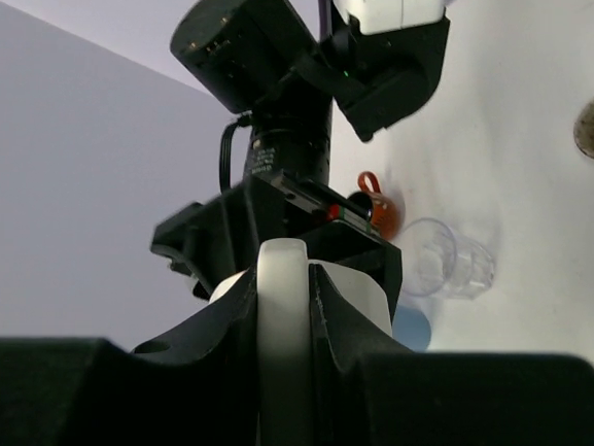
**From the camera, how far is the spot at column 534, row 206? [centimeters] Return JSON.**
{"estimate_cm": 42.1}

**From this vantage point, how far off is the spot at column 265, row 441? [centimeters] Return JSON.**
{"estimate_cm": 9.7}

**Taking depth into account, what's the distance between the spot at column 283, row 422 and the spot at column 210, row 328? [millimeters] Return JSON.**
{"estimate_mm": 33}

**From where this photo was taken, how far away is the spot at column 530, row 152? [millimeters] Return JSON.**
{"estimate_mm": 439}

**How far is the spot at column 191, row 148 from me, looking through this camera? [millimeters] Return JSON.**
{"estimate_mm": 768}

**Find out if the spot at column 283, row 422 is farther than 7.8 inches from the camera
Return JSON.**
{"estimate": false}

